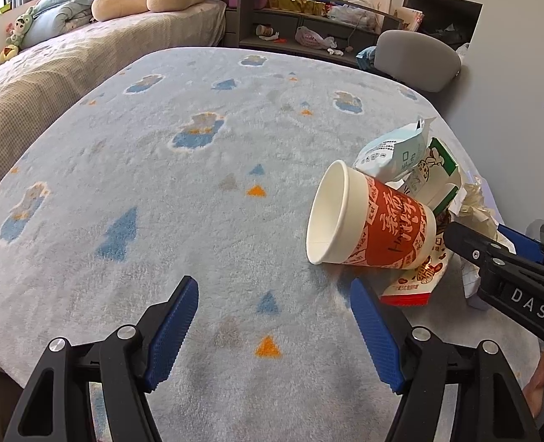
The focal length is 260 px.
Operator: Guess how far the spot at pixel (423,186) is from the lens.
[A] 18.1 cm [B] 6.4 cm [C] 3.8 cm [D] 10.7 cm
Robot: A
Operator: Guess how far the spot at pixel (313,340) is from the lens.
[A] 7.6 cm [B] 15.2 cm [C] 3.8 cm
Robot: B
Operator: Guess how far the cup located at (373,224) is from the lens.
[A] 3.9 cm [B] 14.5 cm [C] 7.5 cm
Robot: B
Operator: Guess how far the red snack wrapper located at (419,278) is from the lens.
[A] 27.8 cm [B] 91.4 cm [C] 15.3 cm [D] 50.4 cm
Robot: C
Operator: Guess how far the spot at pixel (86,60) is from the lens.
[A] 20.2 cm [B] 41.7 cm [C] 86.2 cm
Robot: B
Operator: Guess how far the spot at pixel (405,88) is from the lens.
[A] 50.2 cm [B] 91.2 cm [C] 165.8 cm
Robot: A
